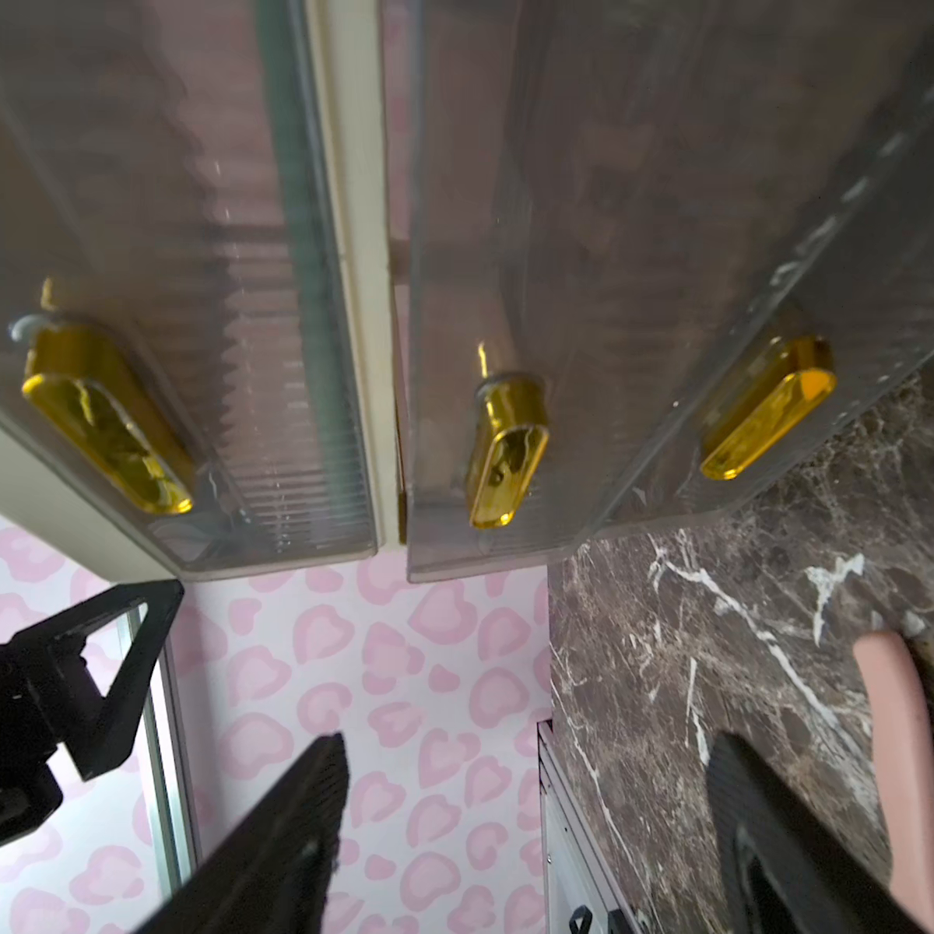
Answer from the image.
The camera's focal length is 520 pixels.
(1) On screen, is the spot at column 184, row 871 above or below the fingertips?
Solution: Below.
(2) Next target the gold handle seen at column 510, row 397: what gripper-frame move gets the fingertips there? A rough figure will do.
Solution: Left: 3 mm; up: 54 mm; forward: 35 mm.
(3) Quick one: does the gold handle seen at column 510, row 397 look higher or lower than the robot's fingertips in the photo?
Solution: Higher.
